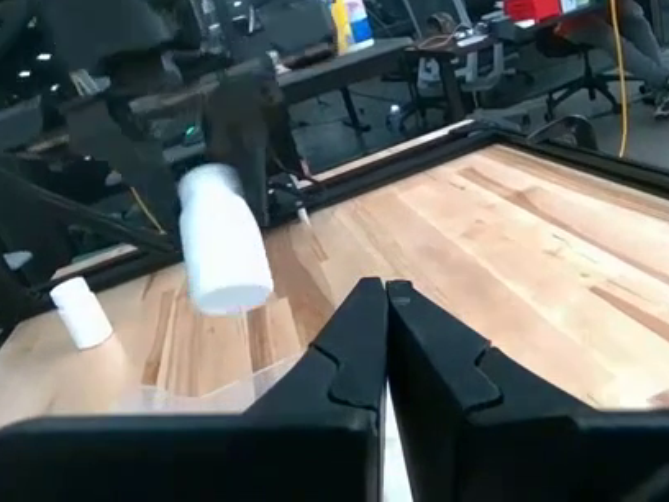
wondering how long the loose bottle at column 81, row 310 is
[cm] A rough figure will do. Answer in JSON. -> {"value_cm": 8}
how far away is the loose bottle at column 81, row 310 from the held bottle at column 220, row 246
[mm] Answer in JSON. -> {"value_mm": 427}
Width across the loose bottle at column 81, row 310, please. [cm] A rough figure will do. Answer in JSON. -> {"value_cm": 4}
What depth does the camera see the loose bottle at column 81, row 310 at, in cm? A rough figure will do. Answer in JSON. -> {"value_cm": 59}
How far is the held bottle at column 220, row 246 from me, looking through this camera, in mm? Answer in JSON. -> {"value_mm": 240}
